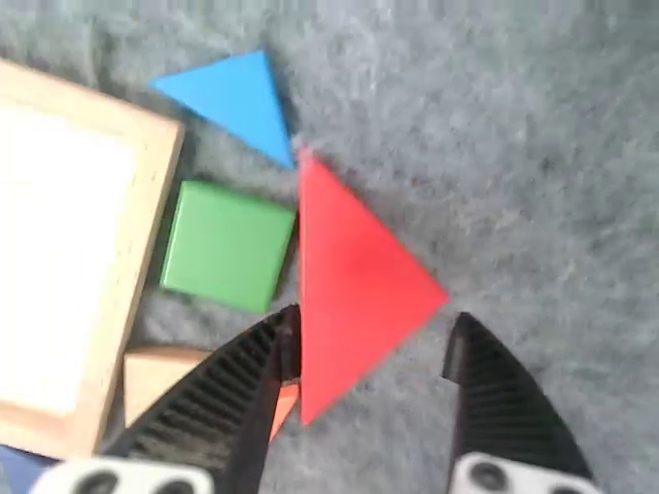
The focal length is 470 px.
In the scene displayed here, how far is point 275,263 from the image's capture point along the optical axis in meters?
0.146

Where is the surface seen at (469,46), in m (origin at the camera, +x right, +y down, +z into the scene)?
(0.042, -0.057, 0.137)

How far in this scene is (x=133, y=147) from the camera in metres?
0.133

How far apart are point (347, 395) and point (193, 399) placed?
0.089 m

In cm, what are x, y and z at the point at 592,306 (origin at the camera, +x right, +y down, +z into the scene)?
(9.1, 2.2, 15.9)

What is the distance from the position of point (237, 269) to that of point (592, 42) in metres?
0.125

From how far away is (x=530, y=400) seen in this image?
9.1cm

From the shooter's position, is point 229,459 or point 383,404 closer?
point 229,459

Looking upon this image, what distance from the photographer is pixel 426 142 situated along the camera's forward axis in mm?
144

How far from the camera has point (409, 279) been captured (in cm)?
15.2

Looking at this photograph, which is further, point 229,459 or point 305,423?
point 305,423

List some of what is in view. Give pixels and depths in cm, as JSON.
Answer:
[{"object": "blue triangle", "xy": [233, 97], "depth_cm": 13.2}, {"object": "green square", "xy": [227, 245], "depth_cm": 14.4}, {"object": "red triangle", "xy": [355, 273], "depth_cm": 14.9}]

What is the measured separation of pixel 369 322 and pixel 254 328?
5.3 cm

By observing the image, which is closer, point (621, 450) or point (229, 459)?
point (229, 459)

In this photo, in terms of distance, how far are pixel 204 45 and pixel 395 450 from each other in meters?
0.153

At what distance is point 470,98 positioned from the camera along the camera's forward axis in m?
0.141

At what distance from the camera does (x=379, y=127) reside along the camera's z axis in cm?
14.3

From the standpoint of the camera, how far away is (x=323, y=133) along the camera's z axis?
14.3cm
